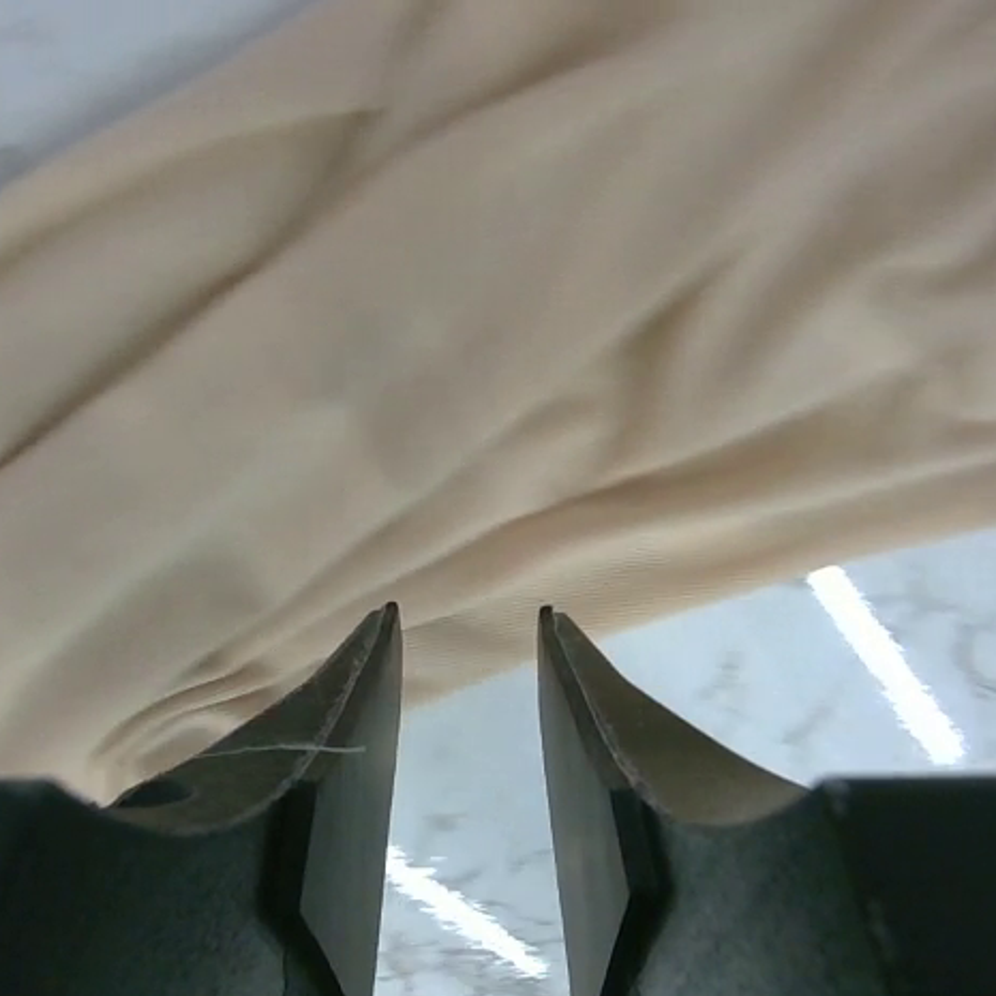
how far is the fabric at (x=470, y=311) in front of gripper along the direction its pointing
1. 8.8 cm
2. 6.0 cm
2
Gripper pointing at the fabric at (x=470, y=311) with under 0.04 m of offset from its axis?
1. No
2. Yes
2
